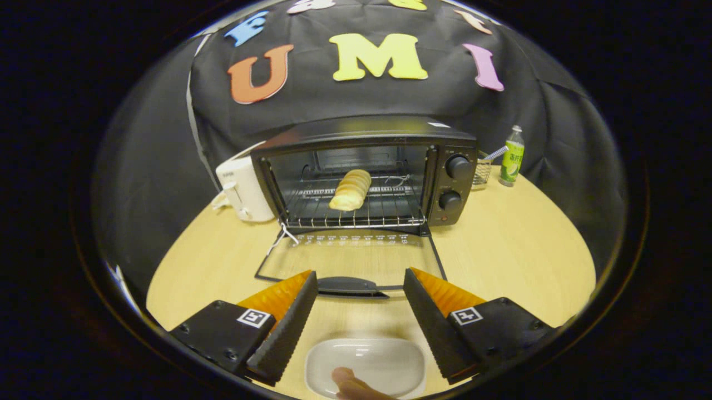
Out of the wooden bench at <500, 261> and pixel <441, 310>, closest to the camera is pixel <441, 310>.
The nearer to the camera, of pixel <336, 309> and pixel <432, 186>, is pixel <336, 309>.
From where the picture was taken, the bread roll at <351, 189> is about 270 millimeters away.
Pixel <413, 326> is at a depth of 166 millimeters.
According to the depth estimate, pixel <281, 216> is 286 millimeters from the camera.
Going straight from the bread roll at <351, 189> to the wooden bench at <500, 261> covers 279 millimeters.
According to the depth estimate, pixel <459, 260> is 238 millimeters from the camera.
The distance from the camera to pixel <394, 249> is 273 millimeters.
